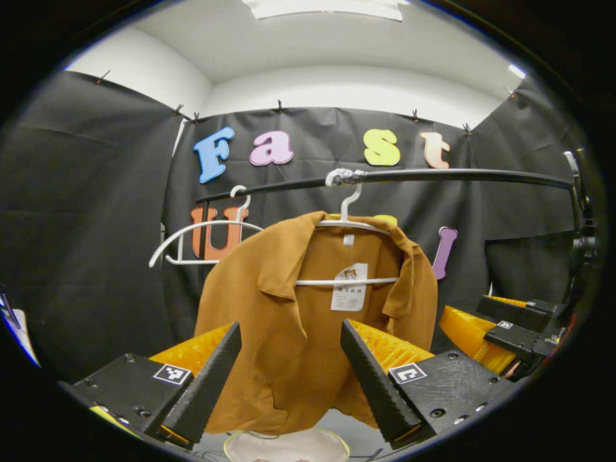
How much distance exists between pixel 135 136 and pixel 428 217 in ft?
4.85

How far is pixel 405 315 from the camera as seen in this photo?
0.822ft

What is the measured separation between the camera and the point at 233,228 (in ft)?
2.78

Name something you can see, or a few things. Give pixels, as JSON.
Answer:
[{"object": "laundry hamper", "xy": [287, 444]}, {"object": "white hanger", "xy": [346, 221]}]

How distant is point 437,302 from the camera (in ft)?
2.40

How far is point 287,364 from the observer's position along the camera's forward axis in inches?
9.48

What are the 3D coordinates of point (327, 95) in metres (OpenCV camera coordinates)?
(0.164, -1.123, 1.188)

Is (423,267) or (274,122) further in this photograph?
(274,122)

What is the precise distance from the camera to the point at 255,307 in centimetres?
23.5

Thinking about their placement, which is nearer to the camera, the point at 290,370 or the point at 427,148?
the point at 290,370

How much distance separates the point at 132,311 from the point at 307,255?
3.159 feet

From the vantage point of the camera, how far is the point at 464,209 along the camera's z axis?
2.411 ft

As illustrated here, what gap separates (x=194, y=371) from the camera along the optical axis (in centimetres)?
6.2

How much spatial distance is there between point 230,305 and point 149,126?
1203 mm

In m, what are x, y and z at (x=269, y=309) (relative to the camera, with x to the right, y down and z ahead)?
(-0.047, 0.112, 0.238)

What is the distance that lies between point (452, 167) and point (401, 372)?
101.0 cm

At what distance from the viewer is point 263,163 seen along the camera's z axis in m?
0.90

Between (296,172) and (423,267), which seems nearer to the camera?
(423,267)
